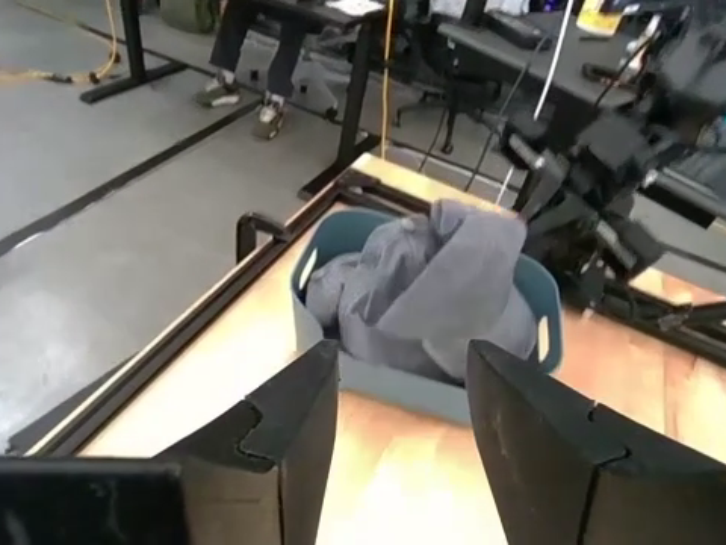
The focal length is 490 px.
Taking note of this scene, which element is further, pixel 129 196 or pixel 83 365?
pixel 129 196

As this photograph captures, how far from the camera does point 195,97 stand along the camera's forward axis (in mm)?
3024

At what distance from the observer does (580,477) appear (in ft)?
0.202

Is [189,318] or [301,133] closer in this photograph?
[189,318]

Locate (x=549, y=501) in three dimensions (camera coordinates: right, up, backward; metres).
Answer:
(0.027, -0.033, -0.070)

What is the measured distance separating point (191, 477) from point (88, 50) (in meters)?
4.017

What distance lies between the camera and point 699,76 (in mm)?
406

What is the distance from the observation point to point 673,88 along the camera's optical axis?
41.0 centimetres

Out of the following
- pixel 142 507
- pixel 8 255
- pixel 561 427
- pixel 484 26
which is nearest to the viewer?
pixel 142 507

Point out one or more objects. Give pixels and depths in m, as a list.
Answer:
- blue bin [371, 371]: 0.488 m

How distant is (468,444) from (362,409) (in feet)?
0.385

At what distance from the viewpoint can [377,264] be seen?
0.492 m

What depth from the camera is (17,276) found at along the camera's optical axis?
5.647ft

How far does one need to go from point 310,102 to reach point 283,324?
2784mm

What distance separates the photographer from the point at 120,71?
310.3cm

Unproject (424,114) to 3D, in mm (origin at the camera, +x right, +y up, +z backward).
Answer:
(393, 1014, -3155)

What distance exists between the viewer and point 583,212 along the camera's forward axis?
0.457m

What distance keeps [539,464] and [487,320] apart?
369mm
